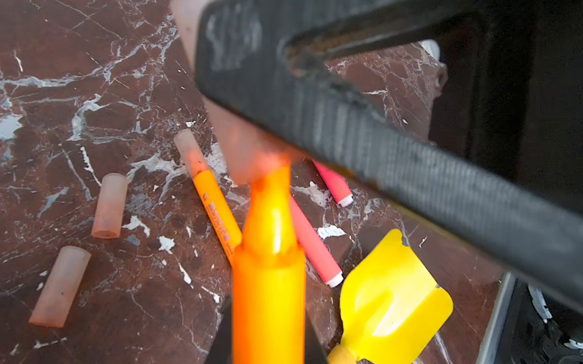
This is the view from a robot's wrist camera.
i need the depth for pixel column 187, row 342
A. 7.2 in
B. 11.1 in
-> A
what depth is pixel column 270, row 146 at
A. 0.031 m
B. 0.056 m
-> B
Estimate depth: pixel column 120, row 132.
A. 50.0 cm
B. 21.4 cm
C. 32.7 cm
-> B
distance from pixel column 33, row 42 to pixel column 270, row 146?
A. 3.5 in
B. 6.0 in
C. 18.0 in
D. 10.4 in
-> D
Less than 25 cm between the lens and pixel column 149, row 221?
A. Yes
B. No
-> A
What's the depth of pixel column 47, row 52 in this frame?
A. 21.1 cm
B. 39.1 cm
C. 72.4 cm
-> A
